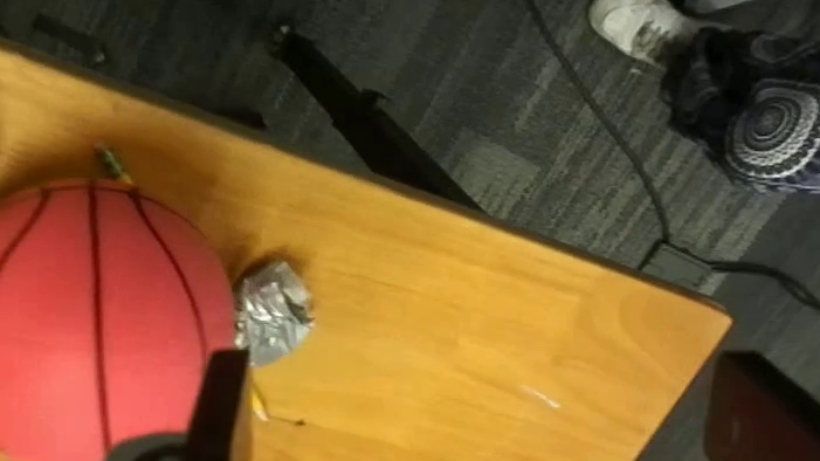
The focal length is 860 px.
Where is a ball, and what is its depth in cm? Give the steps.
Location: (81, 316)
Opposite edges: (6, 454), (147, 196)
Apparent size = √((147 − 6)² + (454 − 196)²) = 294 px
Real size ≈ 11.1 cm
Distance from the camera = focal length × real size ÷ apparent size = 860 × 11.1 ÷ 294 = 32.5 cm
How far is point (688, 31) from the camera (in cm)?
130.1
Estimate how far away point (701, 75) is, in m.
1.112
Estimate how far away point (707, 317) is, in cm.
50.7
